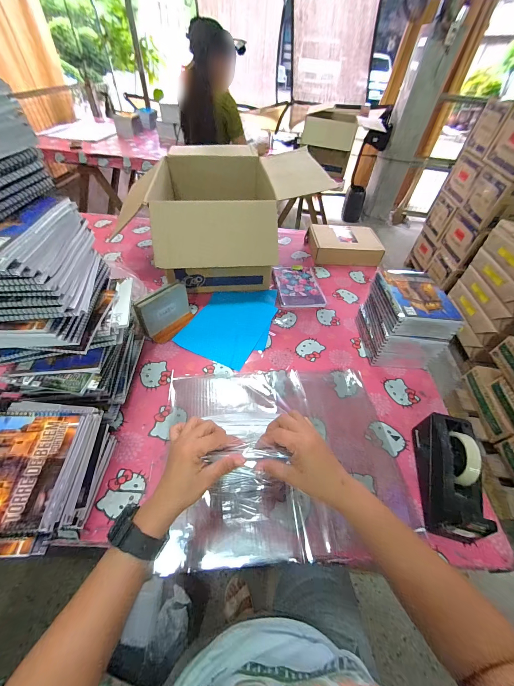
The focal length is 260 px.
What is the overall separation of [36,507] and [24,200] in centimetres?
40.1

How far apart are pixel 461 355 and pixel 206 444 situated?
209.2 centimetres

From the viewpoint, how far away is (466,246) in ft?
6.173

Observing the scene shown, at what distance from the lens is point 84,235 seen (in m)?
0.426

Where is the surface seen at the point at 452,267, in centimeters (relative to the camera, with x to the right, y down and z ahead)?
(150.8, -58.0, 201.2)

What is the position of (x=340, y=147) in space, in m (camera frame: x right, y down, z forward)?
(0.541, -1.270, 1.694)

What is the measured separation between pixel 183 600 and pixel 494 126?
3.025 metres

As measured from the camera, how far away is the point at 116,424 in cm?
57.7

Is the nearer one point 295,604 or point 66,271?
point 66,271

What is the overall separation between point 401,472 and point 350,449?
0.106 metres

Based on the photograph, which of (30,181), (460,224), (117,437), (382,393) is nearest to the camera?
(30,181)

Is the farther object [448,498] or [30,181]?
[448,498]

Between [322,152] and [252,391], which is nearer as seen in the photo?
[252,391]

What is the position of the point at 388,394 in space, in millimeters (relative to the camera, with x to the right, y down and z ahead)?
(337, 131, 670)

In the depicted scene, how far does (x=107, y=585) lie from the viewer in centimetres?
26.9

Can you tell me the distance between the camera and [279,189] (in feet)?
2.427

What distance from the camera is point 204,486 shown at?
313 millimetres

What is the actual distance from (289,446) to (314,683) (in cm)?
19.1

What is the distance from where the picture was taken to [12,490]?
13.51 inches

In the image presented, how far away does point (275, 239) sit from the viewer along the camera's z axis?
70.7 cm

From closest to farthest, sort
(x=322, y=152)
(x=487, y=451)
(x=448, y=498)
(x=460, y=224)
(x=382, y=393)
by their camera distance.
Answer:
(x=448, y=498)
(x=382, y=393)
(x=487, y=451)
(x=322, y=152)
(x=460, y=224)

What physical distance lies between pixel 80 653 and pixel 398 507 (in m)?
0.512

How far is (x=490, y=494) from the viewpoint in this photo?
1298 millimetres
